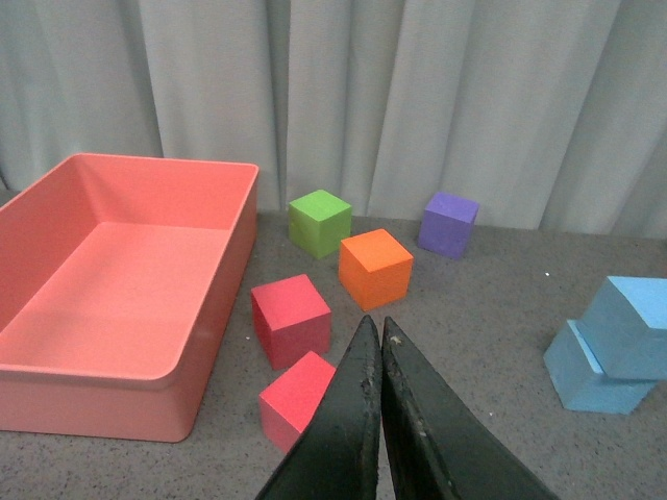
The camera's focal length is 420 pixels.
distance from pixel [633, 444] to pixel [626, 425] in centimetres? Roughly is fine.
2
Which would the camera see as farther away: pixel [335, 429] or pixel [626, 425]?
pixel [626, 425]
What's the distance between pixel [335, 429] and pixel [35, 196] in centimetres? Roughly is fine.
53
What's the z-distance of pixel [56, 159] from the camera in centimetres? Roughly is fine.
64
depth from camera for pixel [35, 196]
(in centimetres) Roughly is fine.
46
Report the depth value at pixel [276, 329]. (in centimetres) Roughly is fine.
37
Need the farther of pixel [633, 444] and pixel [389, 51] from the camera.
pixel [389, 51]
